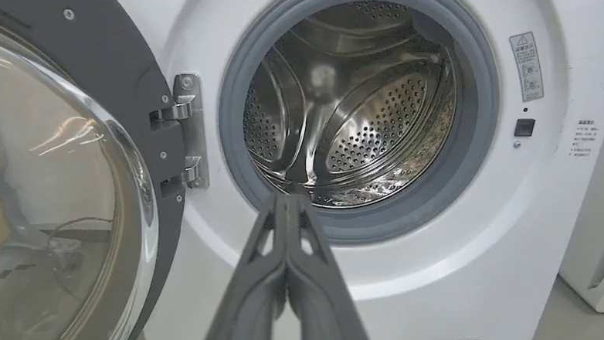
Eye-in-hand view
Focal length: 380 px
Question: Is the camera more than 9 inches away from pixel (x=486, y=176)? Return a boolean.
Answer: True

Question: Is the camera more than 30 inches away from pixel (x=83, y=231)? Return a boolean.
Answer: False

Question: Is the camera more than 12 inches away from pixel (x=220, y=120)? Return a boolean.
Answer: True

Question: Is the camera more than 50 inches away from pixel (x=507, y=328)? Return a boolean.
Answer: False

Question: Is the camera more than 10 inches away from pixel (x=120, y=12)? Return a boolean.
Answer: True

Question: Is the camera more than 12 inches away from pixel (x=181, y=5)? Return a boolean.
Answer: True

